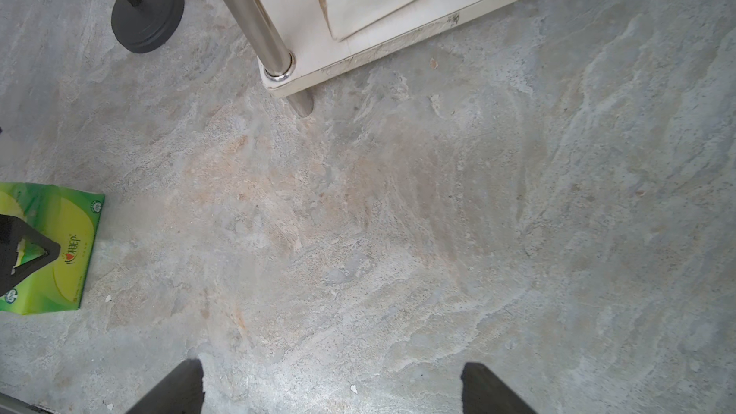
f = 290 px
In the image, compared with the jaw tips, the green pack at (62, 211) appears higher.
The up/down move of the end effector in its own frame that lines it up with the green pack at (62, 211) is 7 centimetres down.
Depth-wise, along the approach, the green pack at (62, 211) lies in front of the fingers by 24 centimetres.
